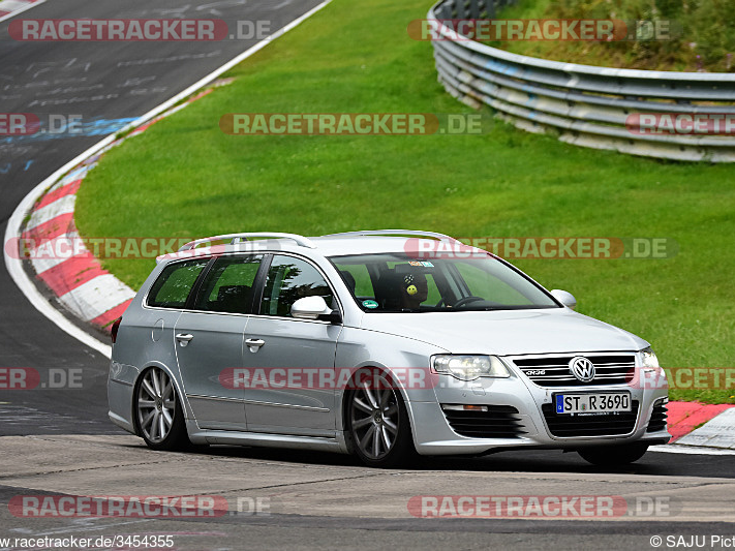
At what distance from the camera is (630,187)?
118 ft

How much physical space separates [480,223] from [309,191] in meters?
6.46

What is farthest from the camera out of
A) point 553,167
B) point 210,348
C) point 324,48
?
point 324,48

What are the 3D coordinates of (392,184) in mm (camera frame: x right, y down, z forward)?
(376, -1379, 40565)

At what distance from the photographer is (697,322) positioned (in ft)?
82.6

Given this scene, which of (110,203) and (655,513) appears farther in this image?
(110,203)

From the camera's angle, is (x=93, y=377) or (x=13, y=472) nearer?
(x=13, y=472)

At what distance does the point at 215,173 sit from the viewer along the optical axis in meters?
44.2

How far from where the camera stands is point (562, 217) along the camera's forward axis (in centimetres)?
3408

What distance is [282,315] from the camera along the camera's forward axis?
19.2 metres

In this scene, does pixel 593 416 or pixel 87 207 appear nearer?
pixel 593 416

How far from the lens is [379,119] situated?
4797 centimetres

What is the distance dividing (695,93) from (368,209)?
16.6ft

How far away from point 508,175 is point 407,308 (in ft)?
69.7

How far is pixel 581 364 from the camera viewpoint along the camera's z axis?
55.5 feet

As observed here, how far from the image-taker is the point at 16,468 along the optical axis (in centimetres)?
1817

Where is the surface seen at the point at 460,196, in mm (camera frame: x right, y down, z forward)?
(1330, -1123, 38258)

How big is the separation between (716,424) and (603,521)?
25.0 ft

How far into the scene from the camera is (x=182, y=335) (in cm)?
2055

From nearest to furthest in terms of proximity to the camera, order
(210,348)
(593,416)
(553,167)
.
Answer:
(593,416)
(210,348)
(553,167)

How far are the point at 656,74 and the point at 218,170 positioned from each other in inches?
401

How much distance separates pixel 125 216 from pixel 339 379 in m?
22.6

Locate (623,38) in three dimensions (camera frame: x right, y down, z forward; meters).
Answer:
(4.25, -3.93, 44.40)
